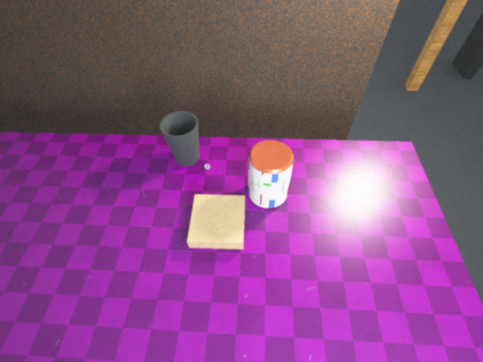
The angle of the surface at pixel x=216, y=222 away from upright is 90 degrees.
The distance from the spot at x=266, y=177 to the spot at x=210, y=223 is 12.4 centimeters.
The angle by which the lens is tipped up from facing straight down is 37 degrees.
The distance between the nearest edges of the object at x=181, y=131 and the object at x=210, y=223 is 9.0 centimeters.
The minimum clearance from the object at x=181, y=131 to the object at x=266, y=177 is 11.9 centimeters.
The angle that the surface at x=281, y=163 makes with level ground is 1 degree.
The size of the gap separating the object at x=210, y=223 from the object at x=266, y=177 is 1.2 centimeters.
